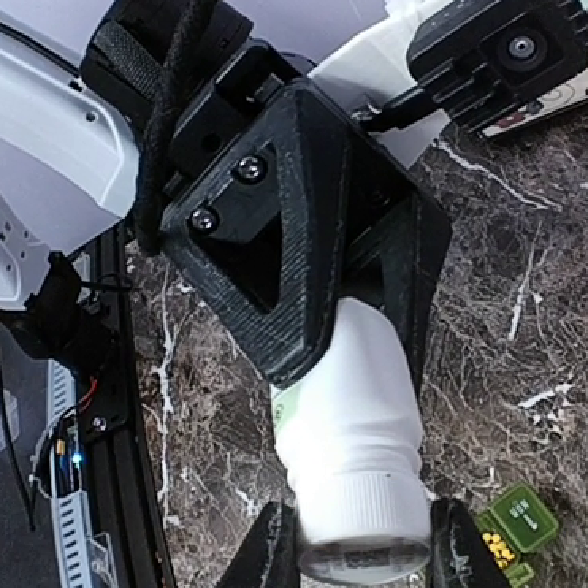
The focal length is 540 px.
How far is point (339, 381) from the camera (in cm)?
10.4
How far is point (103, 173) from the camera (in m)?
0.262
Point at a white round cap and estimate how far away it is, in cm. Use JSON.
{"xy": [363, 522], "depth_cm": 7.9}
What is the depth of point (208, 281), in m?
0.139
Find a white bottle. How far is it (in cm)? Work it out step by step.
Pixel: (349, 419)
Opposite edges: (279, 457), (422, 429)
Span in pixels = sqrt((422 - 279)^2 + (457 - 429)^2) = 146 px
Real span ≈ 2.9 cm
Distance = focal length * real span / span in pixels = 540 * 2.9 / 146 = 10.7 cm
